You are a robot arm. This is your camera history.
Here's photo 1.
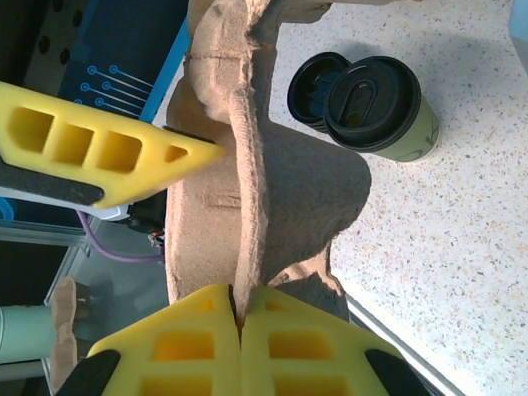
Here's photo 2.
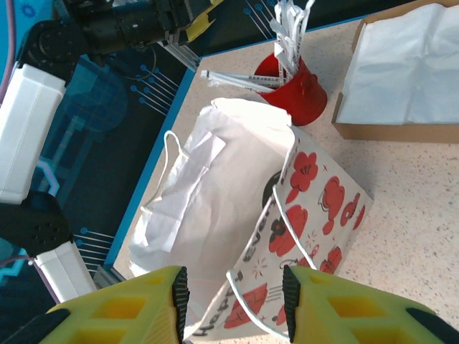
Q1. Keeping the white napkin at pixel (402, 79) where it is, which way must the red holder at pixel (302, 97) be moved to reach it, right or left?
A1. right

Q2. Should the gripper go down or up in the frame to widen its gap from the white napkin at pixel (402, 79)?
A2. down

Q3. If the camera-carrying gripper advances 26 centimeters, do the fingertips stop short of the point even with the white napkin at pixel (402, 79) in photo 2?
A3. yes

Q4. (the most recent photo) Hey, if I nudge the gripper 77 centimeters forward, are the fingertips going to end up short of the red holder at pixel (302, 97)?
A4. no

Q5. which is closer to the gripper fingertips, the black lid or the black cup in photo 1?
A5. the black lid

